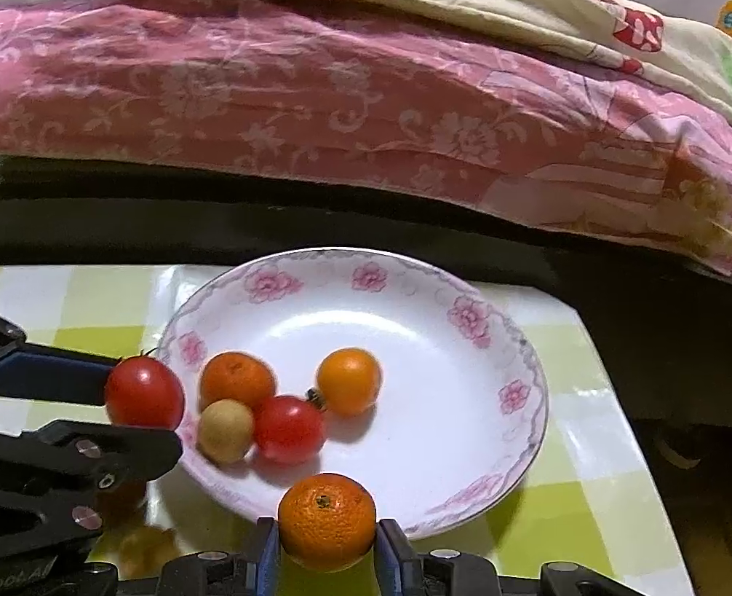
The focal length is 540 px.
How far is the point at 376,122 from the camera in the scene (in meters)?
0.31

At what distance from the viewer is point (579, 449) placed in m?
0.26

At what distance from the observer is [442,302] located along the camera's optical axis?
0.30 m

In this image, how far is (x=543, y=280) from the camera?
0.36 metres

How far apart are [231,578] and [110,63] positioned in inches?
11.96

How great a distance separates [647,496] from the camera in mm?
235

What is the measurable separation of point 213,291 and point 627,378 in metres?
0.34

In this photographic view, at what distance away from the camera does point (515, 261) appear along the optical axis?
350 millimetres

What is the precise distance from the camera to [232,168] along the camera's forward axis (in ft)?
1.04

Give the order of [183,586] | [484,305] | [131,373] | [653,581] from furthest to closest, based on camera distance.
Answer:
[484,305] > [653,581] > [131,373] > [183,586]

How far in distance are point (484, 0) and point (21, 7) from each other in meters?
0.32

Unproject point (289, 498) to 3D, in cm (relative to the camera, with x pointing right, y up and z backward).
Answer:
(-2.1, -5.4, -13.7)

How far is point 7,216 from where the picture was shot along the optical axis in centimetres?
30.6

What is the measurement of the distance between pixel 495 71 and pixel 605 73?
0.10m

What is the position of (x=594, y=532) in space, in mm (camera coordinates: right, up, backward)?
(109, -104, -218)

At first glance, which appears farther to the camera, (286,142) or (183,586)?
(286,142)

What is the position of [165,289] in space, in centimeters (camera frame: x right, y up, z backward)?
(-11.9, 0.8, -30.9)

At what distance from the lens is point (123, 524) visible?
0.20 meters

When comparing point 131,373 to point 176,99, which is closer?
point 131,373

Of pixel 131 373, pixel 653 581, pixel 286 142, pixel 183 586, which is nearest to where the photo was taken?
pixel 183 586

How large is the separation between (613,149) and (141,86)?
0.29 meters

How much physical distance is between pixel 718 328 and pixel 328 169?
0.34 metres

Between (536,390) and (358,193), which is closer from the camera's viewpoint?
(536,390)
